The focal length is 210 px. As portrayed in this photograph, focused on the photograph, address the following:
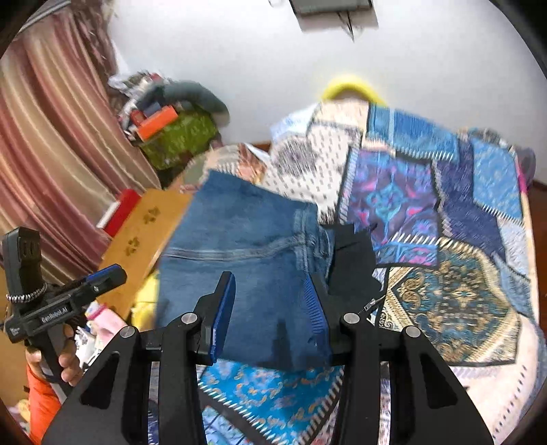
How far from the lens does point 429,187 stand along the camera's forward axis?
0.32 meters

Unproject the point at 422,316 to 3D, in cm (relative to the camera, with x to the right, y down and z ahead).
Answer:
(19.0, 10.9, 18.8)

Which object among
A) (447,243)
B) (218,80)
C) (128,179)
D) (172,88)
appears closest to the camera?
(447,243)

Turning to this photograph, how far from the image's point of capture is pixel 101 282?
160 millimetres

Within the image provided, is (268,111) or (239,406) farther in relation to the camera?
(268,111)

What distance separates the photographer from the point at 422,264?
8.60 inches

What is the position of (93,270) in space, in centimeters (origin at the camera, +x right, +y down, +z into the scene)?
(-129.6, 31.9, 114.9)

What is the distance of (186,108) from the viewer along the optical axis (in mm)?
1124

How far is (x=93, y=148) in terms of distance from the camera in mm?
1037

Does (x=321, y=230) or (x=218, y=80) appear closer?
(x=321, y=230)

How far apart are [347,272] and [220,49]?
1.40 metres

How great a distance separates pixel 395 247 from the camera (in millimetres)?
260

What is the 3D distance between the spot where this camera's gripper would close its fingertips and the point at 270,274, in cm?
11.7

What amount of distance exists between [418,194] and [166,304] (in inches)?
17.78

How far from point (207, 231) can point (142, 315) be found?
0.24m

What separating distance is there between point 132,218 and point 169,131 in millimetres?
678

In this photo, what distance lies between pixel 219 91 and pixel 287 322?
1487 mm

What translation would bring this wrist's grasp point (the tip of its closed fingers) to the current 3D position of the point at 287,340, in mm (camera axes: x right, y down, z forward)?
(19, 77, 62)

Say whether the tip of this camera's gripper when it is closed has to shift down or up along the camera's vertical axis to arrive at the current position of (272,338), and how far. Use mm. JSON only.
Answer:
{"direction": "down", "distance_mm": 77}

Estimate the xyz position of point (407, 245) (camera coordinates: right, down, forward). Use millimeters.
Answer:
(198, 25, 248)

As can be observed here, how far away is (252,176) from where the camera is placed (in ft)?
2.63

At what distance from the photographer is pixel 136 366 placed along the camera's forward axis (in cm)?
5.4

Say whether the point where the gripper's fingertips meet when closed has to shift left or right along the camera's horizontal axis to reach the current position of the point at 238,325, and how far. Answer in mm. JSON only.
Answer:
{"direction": "left", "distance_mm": 33}

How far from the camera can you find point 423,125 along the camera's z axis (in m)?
0.38

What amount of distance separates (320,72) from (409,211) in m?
1.06

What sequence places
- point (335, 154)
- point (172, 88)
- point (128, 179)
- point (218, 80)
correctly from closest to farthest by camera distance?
1. point (335, 154)
2. point (172, 88)
3. point (218, 80)
4. point (128, 179)

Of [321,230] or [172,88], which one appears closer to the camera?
[321,230]
